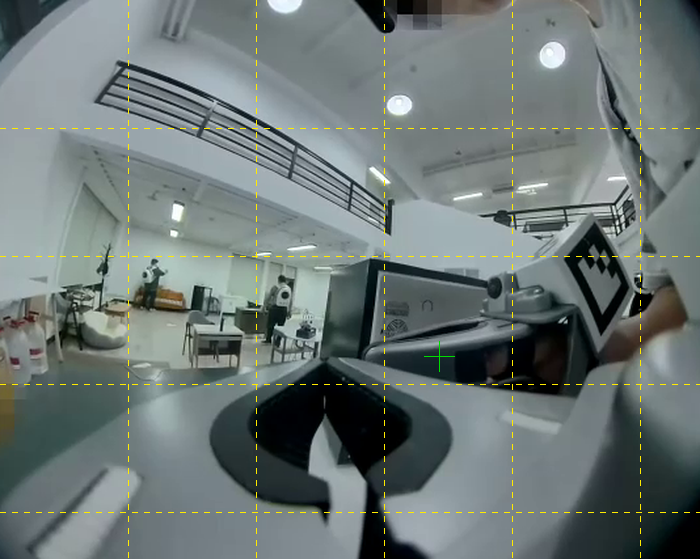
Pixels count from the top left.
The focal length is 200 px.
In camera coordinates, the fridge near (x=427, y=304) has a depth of 2.3 ft.
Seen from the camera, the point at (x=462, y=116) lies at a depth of 12.6 ft.
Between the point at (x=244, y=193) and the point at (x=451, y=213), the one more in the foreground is the point at (x=244, y=193).
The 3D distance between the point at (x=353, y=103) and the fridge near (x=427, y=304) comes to 18.1 ft.
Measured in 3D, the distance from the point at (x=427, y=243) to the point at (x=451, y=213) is 2.8 ft.
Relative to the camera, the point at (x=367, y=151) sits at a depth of 15.2 ft.
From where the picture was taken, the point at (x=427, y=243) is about 14.5 ft away.
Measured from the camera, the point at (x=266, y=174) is 8.0 ft away.
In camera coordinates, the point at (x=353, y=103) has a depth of 12.8 ft.
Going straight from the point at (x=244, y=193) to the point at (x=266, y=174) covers 1.5 ft.
